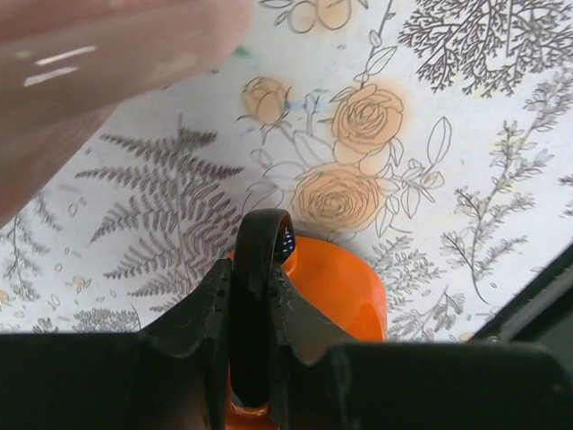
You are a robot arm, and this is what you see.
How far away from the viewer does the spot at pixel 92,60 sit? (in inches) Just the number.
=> 2.5
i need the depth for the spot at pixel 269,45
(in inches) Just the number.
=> 5.2
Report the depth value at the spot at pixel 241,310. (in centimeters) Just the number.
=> 11.8
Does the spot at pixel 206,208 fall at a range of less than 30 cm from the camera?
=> yes
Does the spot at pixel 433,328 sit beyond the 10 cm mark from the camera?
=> yes
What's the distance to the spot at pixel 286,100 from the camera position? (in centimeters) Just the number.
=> 14.6
